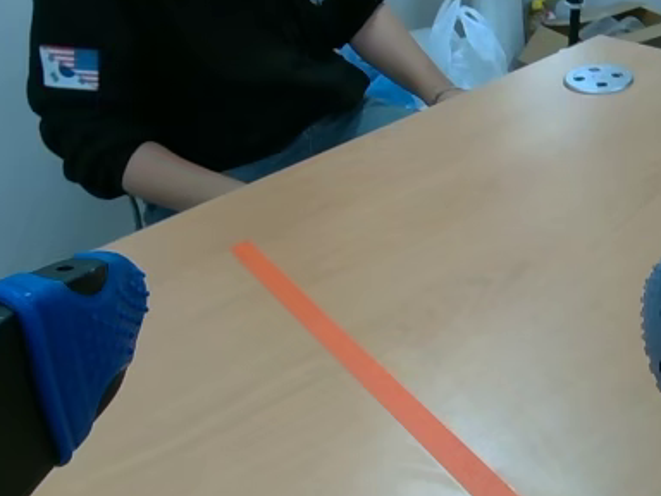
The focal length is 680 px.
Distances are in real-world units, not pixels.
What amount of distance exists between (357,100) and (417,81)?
0.10 m

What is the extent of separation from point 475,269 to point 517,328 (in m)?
0.07

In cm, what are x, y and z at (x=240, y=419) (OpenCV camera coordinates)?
(-5.8, 11.1, 43.9)

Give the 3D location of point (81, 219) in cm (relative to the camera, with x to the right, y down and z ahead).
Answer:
(-39.6, -4.5, 108.2)

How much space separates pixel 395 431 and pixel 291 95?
0.66 metres

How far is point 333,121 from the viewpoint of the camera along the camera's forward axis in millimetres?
1048

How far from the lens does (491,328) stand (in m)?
0.47

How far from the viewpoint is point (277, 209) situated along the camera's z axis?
0.65m

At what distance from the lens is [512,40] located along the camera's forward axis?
2.42 m

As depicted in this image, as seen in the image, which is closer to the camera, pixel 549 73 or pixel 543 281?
pixel 543 281

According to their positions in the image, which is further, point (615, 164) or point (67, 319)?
point (615, 164)

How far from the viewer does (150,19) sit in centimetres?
84.6

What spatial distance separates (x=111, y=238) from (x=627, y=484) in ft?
3.11

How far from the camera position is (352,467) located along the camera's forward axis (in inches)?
15.56

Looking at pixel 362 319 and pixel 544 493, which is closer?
pixel 544 493

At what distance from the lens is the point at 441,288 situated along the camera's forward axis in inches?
20.31

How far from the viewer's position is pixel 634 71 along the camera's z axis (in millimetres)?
774

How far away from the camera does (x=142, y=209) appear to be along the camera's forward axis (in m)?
1.09

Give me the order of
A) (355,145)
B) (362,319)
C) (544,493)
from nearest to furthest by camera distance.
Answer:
(544,493) → (362,319) → (355,145)

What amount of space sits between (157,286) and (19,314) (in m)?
0.50

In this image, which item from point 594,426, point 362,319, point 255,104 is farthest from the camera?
point 255,104

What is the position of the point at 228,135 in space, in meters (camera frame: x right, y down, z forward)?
(-0.142, -0.156, 0.942)

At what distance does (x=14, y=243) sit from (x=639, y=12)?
6.862 feet
